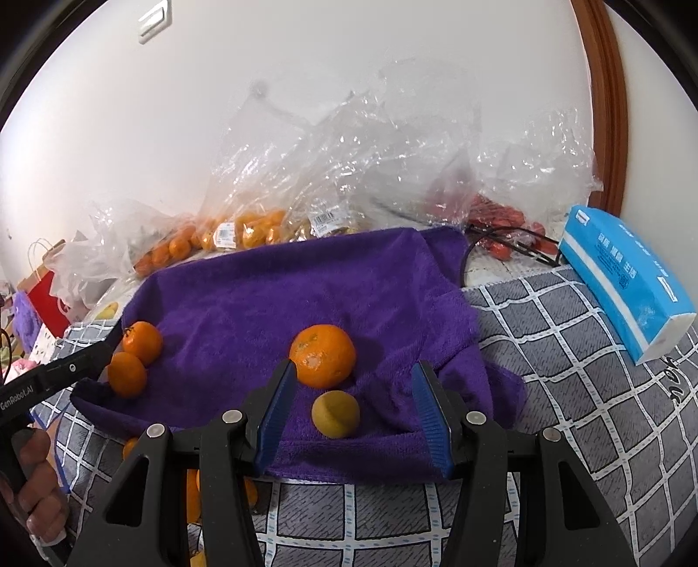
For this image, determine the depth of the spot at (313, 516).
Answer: 10.4 cm.
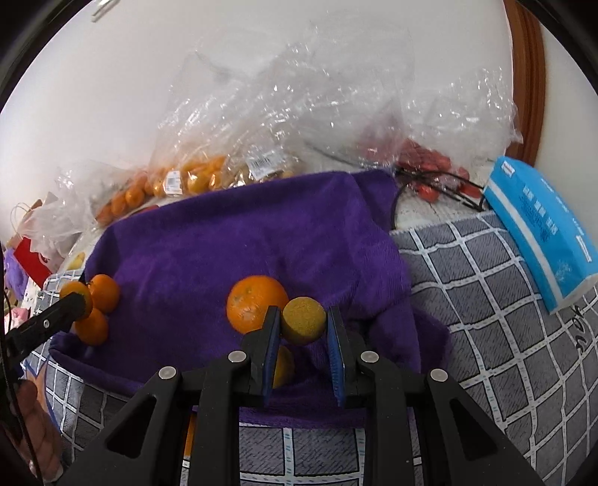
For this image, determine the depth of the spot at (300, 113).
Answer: 21.6 cm.
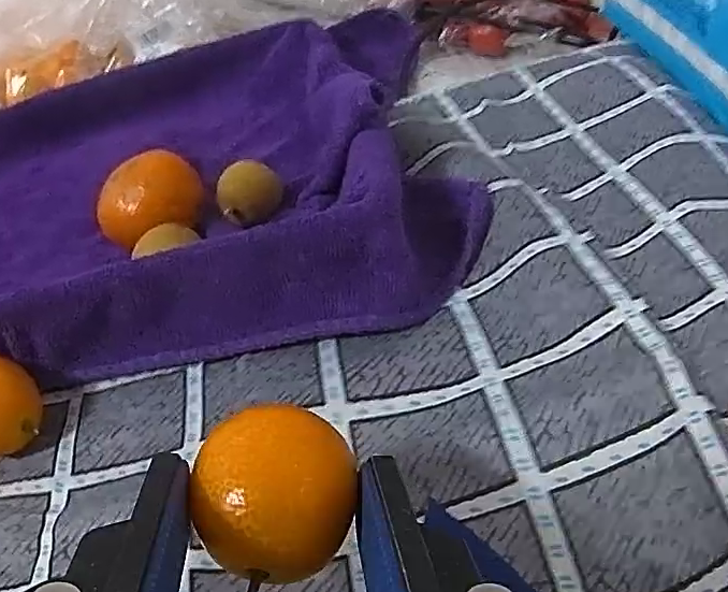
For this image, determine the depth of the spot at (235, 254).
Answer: 18.8 cm.
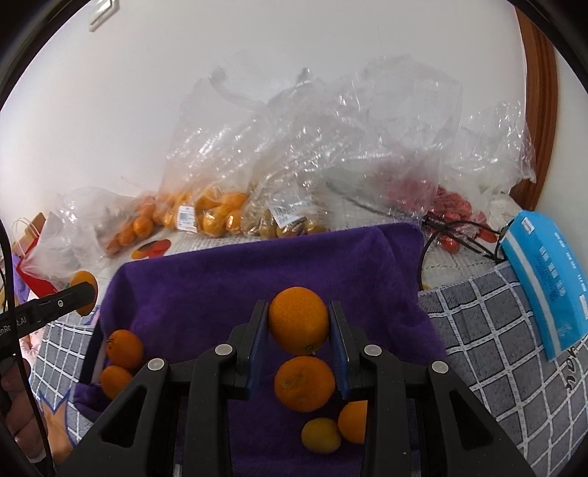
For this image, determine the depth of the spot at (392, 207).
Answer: 23.8 cm.
